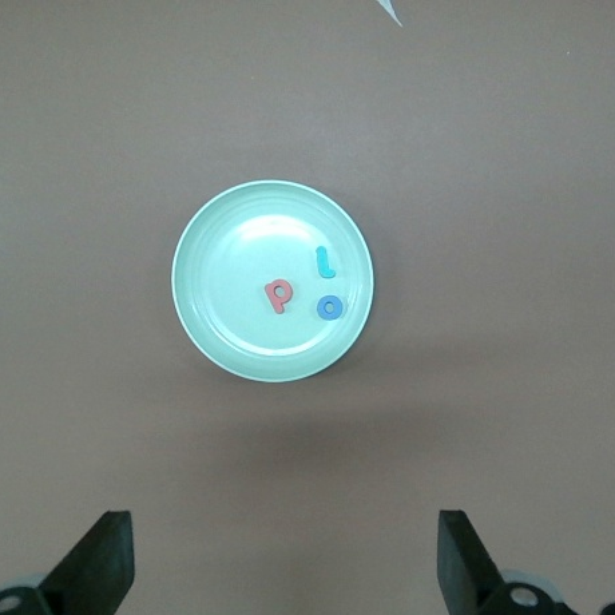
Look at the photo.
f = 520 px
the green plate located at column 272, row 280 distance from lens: 53 cm
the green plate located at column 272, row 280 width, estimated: 20 cm
